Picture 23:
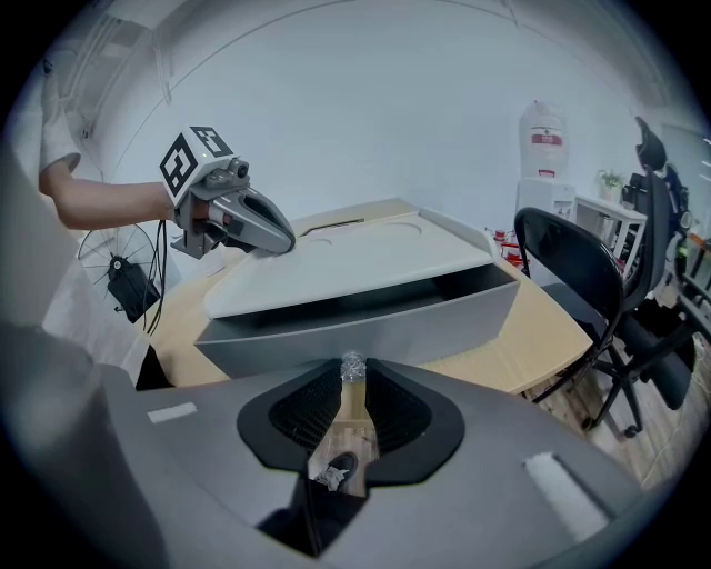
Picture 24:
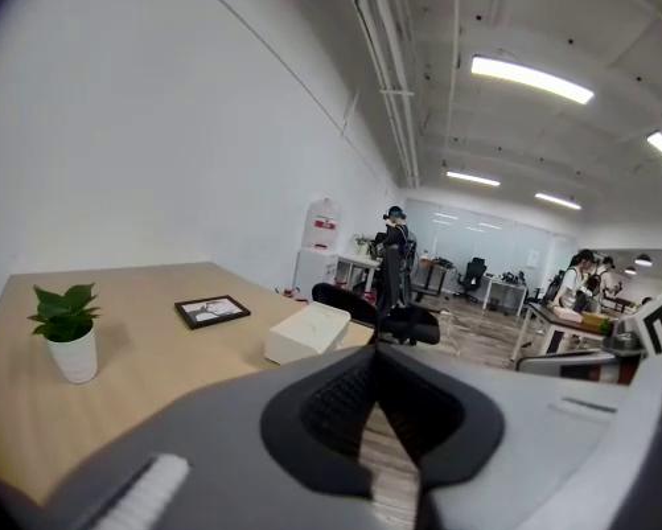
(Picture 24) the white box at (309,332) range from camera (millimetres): 501
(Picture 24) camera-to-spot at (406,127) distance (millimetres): 2376
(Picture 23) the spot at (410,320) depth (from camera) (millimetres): 103
